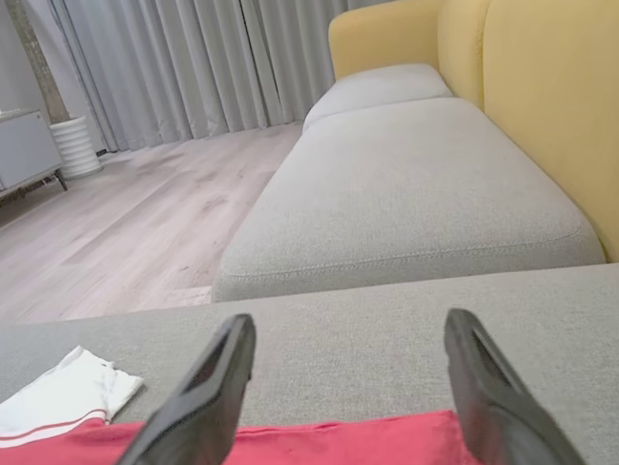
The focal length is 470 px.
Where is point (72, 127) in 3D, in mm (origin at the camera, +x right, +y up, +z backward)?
(-1549, 678, -3306)

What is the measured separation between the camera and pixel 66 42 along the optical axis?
386.6cm

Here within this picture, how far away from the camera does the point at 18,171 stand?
2.751 meters

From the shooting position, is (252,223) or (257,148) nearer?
(252,223)

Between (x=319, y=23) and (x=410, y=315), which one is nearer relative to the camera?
(x=410, y=315)

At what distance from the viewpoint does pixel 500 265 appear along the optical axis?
0.604 meters

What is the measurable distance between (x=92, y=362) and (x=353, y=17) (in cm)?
286.5

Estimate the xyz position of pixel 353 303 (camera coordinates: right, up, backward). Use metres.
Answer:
(0.044, -0.071, -0.465)

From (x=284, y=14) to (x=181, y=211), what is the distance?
6.711 feet

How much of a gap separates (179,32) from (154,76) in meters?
0.395

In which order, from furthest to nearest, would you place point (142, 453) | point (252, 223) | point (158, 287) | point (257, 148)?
point (257, 148), point (158, 287), point (252, 223), point (142, 453)

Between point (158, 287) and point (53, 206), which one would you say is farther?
point (53, 206)

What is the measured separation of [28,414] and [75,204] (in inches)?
102.33

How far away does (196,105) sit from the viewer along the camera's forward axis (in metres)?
3.921

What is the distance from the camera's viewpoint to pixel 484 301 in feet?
1.364

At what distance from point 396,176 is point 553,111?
1.005ft

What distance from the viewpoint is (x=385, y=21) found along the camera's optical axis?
2.772 m

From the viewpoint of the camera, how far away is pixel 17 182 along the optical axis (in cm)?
272.1

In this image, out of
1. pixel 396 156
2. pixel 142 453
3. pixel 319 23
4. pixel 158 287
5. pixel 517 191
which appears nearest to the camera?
pixel 142 453

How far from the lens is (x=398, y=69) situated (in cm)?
251.3

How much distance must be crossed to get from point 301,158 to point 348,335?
77.7 centimetres

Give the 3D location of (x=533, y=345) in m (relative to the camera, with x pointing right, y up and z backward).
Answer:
(0.170, -0.085, -0.339)

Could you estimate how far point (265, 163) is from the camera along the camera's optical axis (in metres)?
2.733
